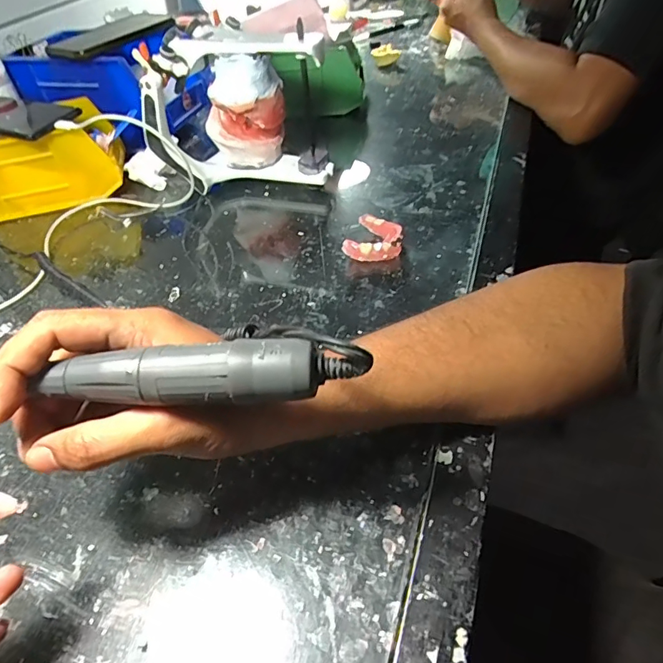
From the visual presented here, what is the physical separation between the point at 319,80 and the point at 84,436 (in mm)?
581

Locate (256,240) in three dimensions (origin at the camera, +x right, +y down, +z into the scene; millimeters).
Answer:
(-95, -116, 589)

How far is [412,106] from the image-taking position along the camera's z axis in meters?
0.674

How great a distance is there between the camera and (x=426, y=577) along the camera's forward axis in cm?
24.5

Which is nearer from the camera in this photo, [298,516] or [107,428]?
[107,428]

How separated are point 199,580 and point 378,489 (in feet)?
0.365

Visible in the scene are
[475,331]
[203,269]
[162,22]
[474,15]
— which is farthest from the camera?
[474,15]

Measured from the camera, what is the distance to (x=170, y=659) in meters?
0.226

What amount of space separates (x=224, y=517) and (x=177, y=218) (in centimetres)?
36.0

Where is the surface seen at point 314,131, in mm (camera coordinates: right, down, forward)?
(-25, -283, 662)

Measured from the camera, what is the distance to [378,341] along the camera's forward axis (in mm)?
269

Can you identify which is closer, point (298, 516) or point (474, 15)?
point (298, 516)

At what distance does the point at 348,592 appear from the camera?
240 millimetres

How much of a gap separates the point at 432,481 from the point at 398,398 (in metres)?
0.062

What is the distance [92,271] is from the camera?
452 millimetres

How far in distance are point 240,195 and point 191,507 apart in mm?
378

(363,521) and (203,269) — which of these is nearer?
(363,521)

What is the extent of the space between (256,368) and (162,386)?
42 mm

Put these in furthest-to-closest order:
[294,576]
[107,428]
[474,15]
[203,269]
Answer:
[474,15]
[203,269]
[294,576]
[107,428]

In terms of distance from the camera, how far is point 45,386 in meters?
0.204

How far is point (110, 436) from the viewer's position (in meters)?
0.202

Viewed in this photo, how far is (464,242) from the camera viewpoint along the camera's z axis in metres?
0.438

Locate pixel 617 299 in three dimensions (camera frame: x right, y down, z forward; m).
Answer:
(0.167, -0.019, 0.281)
